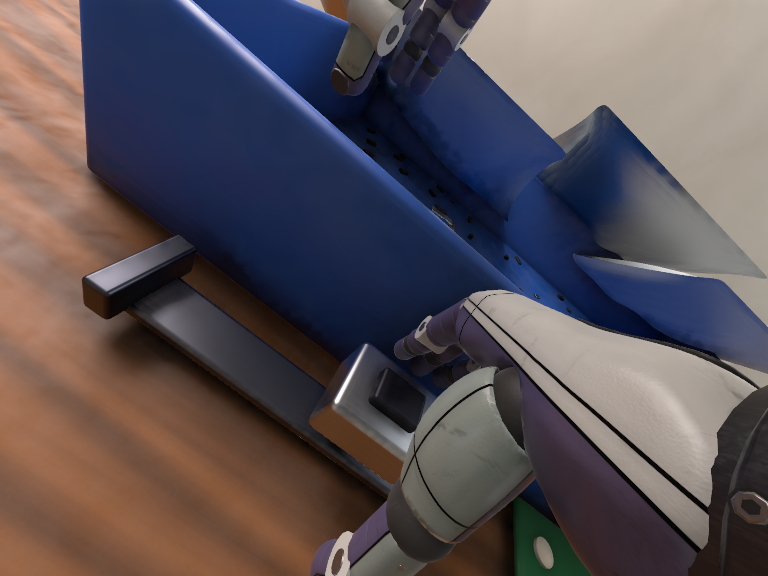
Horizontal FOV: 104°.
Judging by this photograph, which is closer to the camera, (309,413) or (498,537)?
(309,413)

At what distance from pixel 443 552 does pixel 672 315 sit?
76.7cm

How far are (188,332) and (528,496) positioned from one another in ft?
1.14

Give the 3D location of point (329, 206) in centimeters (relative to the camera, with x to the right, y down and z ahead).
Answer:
(-3.6, -5.4, 19.9)

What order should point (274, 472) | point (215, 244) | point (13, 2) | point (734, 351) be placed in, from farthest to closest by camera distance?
point (734, 351) > point (13, 2) > point (215, 244) > point (274, 472)

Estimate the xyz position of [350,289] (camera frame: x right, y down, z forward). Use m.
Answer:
(-0.026, 0.001, 0.231)

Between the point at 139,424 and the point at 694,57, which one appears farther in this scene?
the point at 694,57

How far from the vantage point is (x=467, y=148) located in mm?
496

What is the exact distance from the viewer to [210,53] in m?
0.17

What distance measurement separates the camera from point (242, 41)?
285 millimetres

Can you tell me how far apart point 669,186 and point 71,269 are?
31.62 inches

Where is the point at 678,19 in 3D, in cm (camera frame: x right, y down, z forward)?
(81.7, -74.5, 82.8)

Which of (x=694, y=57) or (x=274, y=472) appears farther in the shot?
(x=694, y=57)

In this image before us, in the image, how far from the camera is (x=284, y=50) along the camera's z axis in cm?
34.1

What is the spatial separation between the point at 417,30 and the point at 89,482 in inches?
12.93

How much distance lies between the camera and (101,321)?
20.0 centimetres

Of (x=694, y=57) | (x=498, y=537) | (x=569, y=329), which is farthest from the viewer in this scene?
(x=694, y=57)

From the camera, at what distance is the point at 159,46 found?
178 mm

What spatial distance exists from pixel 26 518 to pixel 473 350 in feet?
0.72

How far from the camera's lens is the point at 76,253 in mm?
215

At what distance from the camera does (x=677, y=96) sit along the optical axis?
907mm

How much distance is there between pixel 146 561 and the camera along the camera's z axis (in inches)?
6.01

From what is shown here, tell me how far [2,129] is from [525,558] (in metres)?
0.56
